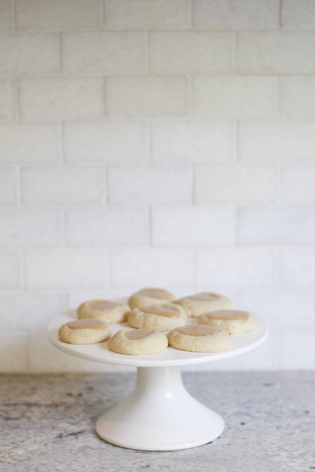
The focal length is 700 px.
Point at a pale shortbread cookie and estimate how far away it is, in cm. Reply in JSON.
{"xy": [199, 339], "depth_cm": 77.3}
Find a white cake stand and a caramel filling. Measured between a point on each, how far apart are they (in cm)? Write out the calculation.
White cake stand: pixel (158, 393), depth ≈ 85.4 cm
Caramel filling: pixel (228, 315), depth ≈ 84.4 cm
Difference in the image plane ≈ 12.9 cm
Depth difference = 85.4 - 84.4 = 1.0 cm
Straight-line distance = √(difference in the image plane² + depth difference²) = √(12.9² + 1.0²) = 12.9 cm
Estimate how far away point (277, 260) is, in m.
1.062
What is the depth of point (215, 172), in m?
1.048
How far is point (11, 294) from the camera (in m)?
1.066
